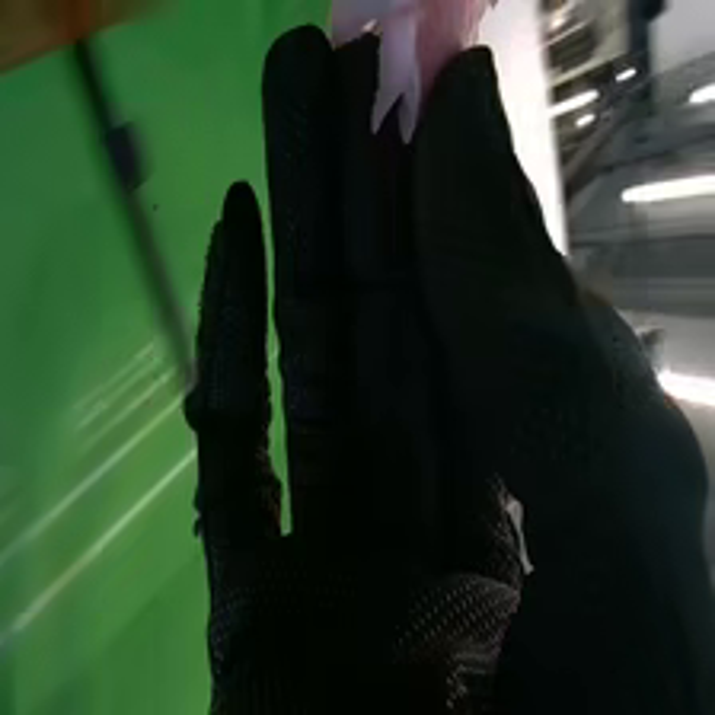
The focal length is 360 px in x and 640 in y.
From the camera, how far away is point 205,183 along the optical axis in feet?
1.23

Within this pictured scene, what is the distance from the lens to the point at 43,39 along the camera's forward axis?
0.29 meters

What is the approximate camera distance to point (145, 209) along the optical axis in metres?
0.34

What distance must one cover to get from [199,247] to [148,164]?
62 mm

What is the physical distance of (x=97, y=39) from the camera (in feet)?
1.04

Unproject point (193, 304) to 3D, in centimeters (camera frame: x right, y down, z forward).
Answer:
(-17.4, -2.9, 37.2)

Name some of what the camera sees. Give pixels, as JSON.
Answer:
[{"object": "pink flower", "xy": [403, 49]}]

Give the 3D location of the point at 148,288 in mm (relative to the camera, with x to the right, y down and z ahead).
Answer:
(-209, -37, 352)

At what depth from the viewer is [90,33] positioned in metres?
0.31

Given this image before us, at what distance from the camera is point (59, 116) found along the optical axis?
31.5 centimetres

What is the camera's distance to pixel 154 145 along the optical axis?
0.35m

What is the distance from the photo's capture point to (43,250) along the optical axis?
32.0 cm
